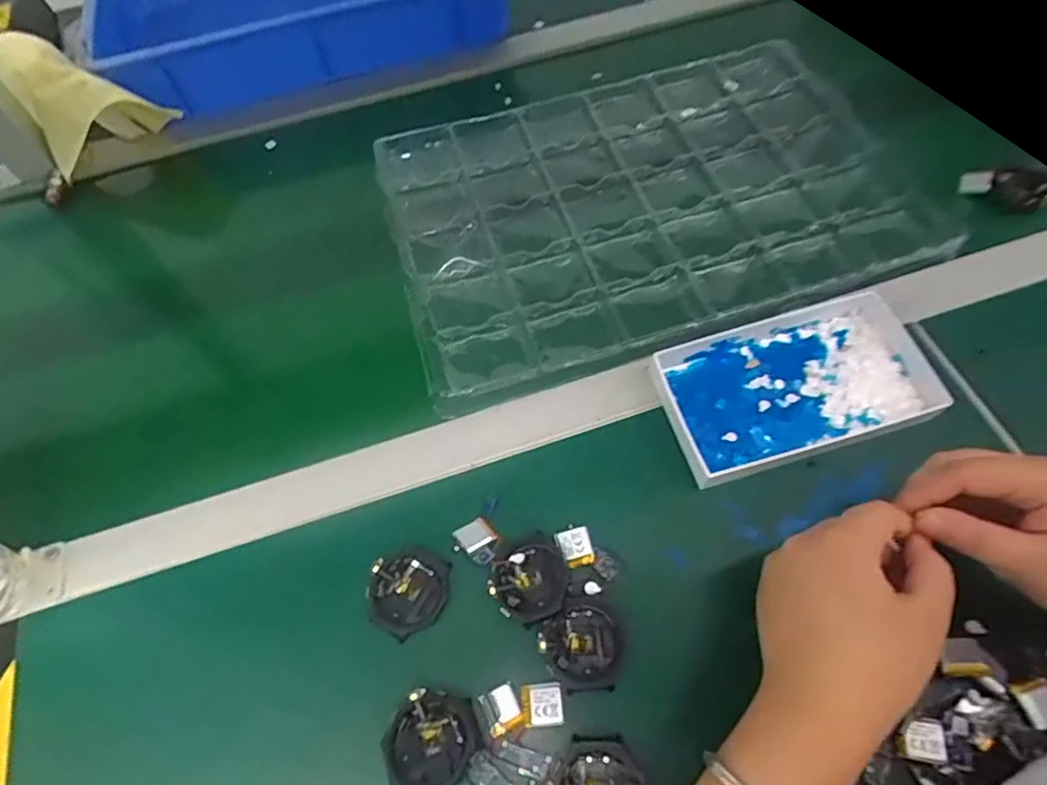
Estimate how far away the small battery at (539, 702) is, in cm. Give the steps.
Edge pixels: (542, 683), (542, 727)
Physical size ≈ 2.5 cm
Size in the image = 727 - 683 = 44 px
Focal length ≈ 590 px
Distance from the camera = focal length × physical size / size in the image = 590 × 2.5 / 44 = 33.5 cm
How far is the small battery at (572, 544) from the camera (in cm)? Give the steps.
Edge pixels: (570, 527), (583, 565)
Physical size ≈ 2.6 cm
Size in the image = √((583 - 570)² + (565 - 527)²) = 40 px
Distance from the camera = focal length × physical size / size in the image = 590 × 2.6 / 40 = 38.4 cm
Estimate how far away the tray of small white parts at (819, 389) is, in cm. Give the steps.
Edge pixels: (671, 426), (919, 348)
Physical size ≈ 18.6 cm
Size in the image = √((919 - 671)² + (426 - 348)²) = 260 px
Distance from the camera = focal length × physical size / size in the image = 590 × 18.6 / 260 = 42.2 cm
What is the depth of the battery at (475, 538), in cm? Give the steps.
Edge pixels: (458, 546), (491, 526)
Physical size ≈ 2.5 cm
Size in the image = √((491 - 458)² + (546 - 526)²) = 39 px
Distance from the camera = focal length × physical size / size in the image = 590 × 2.5 / 39 = 37.8 cm
